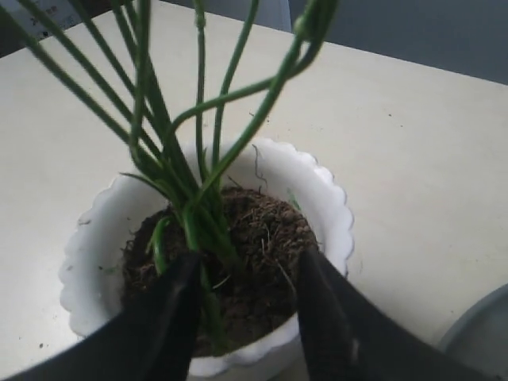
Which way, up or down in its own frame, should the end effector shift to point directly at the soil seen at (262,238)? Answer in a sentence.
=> To aim directly at the soil seen at (262,238), the end effector must shift, in its own frame, down.
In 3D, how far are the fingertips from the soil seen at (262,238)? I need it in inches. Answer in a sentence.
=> The Euclidean distance from the gripper fingertips to the soil seen at (262,238) is 3.0 inches.
